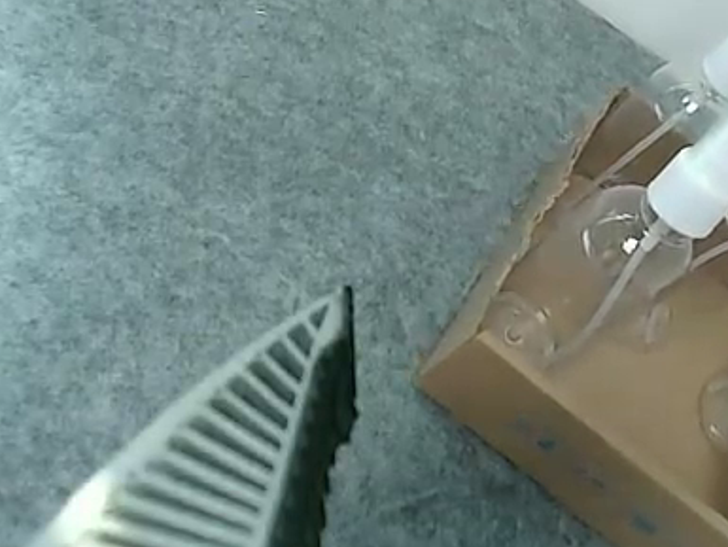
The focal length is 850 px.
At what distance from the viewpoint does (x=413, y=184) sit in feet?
1.240

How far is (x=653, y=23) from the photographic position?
483 millimetres

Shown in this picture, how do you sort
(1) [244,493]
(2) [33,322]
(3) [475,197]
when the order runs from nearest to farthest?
(1) [244,493] < (2) [33,322] < (3) [475,197]

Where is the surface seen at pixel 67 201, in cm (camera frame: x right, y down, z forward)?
(-10.5, -2.6, 31.6)

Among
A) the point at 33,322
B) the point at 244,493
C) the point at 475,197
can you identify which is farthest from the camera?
the point at 475,197

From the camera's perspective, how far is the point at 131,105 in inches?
13.49

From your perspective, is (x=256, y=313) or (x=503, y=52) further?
(x=503, y=52)

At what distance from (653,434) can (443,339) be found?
106 mm

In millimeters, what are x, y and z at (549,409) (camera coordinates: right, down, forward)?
(64, 47, 296)

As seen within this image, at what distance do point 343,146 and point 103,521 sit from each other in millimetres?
295

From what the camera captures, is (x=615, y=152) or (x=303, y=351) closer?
(x=303, y=351)

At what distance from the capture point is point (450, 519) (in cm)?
31.7

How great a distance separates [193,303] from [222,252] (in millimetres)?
24

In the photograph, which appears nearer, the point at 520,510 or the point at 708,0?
the point at 520,510

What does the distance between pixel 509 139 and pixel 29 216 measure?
0.219 m

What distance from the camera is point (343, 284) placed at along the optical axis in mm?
342

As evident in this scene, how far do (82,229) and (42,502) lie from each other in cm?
9.3

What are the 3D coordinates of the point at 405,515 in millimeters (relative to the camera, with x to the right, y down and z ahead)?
(15, 86, 311)

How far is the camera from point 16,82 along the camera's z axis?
0.329 meters

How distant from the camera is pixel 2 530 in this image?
10.46 inches

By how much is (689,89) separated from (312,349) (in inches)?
10.33

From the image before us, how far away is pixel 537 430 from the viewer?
0.308 m

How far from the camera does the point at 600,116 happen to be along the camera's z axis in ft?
1.193
